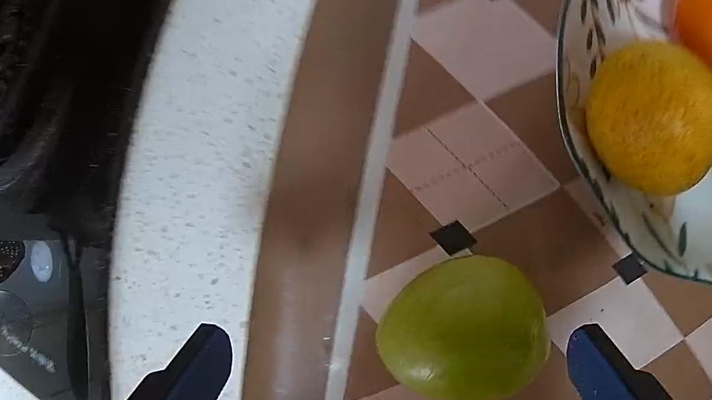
- Quick check: the green fruit at (x=462, y=336) wider than 4.1 inches? True or false?
- False.
- Is it the yellow fruit at (x=656, y=107) or the patterned oval plate that's farther from the camera? Reply in plain English.
- The patterned oval plate is farther.
